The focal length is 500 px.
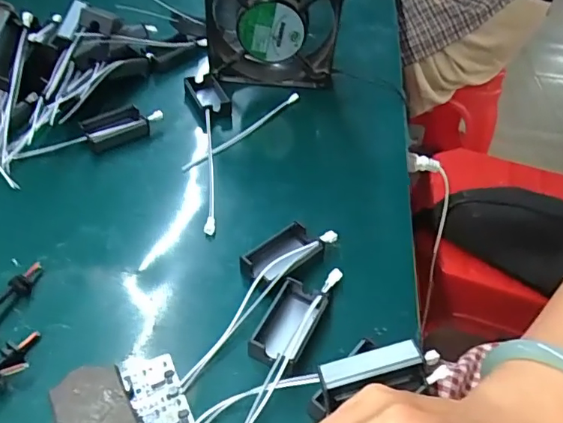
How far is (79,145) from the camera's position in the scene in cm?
39.8

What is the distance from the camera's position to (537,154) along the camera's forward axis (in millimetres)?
1772

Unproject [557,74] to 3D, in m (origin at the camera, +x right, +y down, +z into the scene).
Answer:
(1.148, -0.570, 2.084)

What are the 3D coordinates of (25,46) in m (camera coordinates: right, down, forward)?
(-0.220, -0.142, 0.414)

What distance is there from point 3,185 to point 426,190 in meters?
0.56

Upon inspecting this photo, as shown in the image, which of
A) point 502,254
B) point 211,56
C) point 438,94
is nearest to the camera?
point 211,56

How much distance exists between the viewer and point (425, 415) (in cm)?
20.3

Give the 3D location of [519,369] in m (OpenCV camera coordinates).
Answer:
(0.119, 0.079, 0.255)

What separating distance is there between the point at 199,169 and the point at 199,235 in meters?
0.07

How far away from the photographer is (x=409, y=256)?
0.34 metres

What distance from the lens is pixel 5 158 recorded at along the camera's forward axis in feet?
1.26

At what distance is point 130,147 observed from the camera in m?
0.41

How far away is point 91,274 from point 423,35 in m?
0.84

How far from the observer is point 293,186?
399 millimetres

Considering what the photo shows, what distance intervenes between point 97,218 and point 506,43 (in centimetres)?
91.8

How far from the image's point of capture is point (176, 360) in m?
0.28

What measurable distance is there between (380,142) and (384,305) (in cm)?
18.0

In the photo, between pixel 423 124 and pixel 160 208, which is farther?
pixel 423 124

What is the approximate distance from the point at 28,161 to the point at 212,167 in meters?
0.15

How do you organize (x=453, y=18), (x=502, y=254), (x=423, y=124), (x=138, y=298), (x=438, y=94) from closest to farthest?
(x=138, y=298) → (x=502, y=254) → (x=453, y=18) → (x=438, y=94) → (x=423, y=124)

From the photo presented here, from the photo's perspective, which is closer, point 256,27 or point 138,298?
point 138,298

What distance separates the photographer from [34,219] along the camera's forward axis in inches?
13.74

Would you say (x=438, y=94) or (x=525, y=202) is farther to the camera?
(x=438, y=94)
